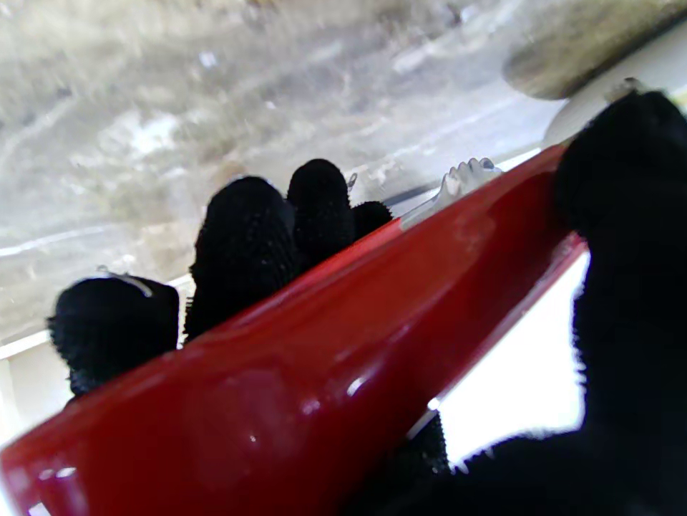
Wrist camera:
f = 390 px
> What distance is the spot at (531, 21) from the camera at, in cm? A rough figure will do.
about 15 cm
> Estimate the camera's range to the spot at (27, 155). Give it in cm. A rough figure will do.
about 10 cm
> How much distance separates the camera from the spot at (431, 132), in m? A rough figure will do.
about 0.24 m
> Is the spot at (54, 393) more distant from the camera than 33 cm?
yes
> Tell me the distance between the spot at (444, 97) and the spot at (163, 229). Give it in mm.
about 165 mm
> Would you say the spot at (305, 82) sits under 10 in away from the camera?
yes
